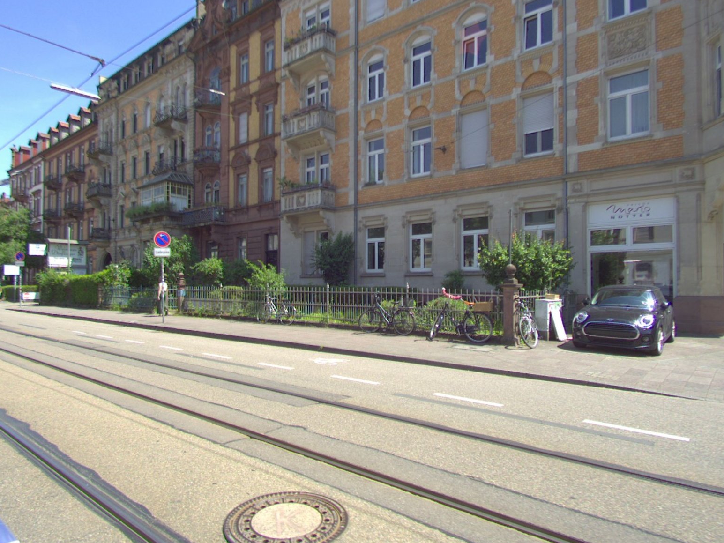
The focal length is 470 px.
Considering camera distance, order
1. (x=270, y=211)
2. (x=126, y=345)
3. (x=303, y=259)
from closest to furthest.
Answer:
(x=126, y=345)
(x=303, y=259)
(x=270, y=211)

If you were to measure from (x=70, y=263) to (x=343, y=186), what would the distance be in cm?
2435

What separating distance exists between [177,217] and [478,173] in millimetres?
20641

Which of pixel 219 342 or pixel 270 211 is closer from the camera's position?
pixel 219 342

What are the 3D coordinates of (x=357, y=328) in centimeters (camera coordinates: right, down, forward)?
(-14, 165, 1394)

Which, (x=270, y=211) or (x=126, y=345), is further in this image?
(x=270, y=211)

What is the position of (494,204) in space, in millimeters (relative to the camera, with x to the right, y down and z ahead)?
(4971, -2449, 17826)

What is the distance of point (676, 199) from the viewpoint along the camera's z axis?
14180 millimetres

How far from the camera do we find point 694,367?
828cm

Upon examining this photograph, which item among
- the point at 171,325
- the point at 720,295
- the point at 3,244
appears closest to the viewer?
the point at 720,295

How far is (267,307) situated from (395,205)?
749 cm

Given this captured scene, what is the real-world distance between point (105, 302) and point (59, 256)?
11.3 m

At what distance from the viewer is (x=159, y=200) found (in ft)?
99.5

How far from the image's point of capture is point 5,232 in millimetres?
44907

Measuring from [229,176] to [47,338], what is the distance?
57.3ft

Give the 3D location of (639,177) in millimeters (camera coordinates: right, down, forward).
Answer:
(8582, -2845, 14866)

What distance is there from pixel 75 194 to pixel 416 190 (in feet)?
130

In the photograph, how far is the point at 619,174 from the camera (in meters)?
15.2

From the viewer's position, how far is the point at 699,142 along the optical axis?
13.9m

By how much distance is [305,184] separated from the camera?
22651mm

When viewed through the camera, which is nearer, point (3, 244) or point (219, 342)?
point (219, 342)

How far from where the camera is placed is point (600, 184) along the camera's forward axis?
15507mm

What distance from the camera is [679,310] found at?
14.4 meters
